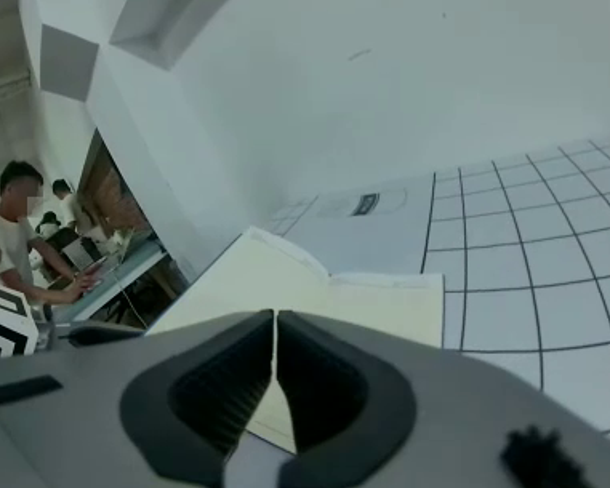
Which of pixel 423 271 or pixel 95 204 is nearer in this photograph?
pixel 423 271

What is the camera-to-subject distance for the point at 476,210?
0.322m

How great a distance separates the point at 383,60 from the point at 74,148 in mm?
2044

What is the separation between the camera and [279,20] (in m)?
0.386

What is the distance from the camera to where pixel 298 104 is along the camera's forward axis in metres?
0.507

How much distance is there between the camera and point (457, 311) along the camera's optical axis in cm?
22.6

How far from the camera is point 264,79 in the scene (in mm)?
497

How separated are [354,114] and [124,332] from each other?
546 millimetres

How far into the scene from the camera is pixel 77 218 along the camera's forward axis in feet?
6.377

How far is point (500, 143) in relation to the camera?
0.374 m

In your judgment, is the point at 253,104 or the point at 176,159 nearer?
the point at 253,104

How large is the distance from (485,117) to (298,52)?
16.11 inches

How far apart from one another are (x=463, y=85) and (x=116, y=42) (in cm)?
95.5

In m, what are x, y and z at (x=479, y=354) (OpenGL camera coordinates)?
(0.147, -0.099, -0.183)

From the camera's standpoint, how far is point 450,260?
11.08 inches

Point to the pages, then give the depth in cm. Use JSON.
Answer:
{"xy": [380, 304], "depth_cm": 26.5}

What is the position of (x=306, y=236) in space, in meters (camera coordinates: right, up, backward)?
(0.004, 0.016, -0.495)
